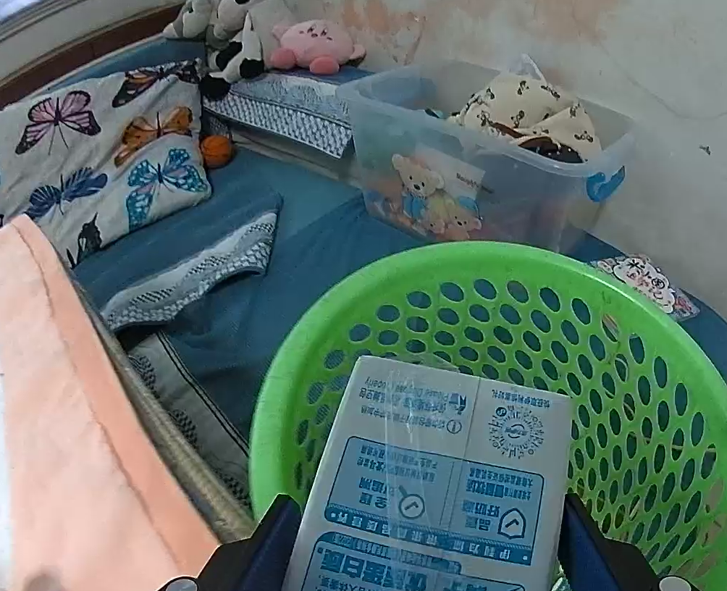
Say whether the green perforated basket seen at x=702, y=402 is located less than 40cm from the camera that shot this. Answer in JSON.
=> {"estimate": true}
What distance separates the pink blanket seen at x=50, y=416 from the green perforated basket seen at x=702, y=402 in cm? Answer in JSON.
=> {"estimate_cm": 38.7}
Estimate the distance between the camera and the pink blanket seen at x=50, y=416. In cm, please. Answer in JSON.
=> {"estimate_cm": 20.4}
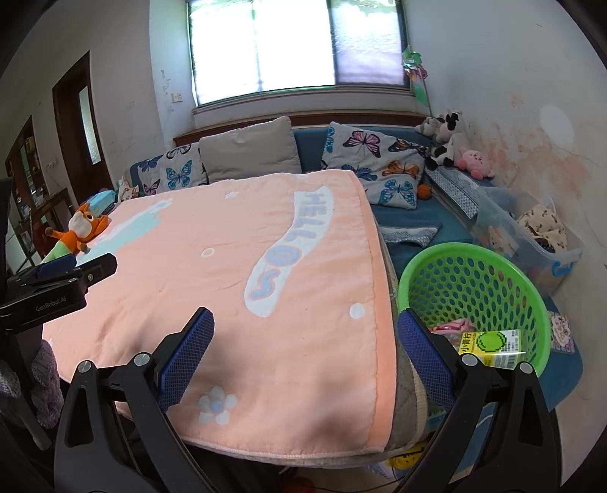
Say whether the green plastic basket seen at x=474, y=265 is located less than 20cm from the camera that shot this. Answer in JSON.
=> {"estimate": false}
What distance separates the pink wrapper seen at x=453, y=324 from the spot at pixel x=297, y=135 in cm? Answer in JSON.
=> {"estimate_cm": 124.4}
Estimate the distance between the camera and the yellow-green drink carton seen at x=489, y=344. In cm, please. Answer in JSON.
=> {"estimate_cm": 22.4}
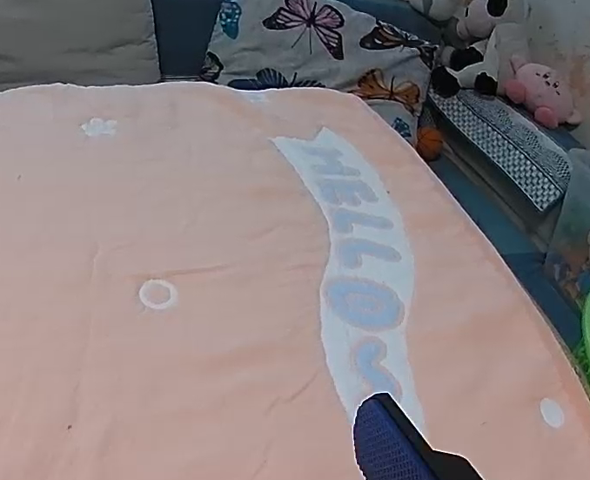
Say whether the spot at pixel x=104, y=239 is located less than 29cm from the camera that shot this. Answer in JSON.
=> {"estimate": false}
What distance separates the spot at pixel x=272, y=388 from the pink blanket seen at x=50, y=311 in cm? Answer in JSON.
=> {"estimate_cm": 14.4}
Estimate the distance between the camera and the pink blanket seen at x=50, y=311. In cm, please. Answer in JSON.
=> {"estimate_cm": 30.4}
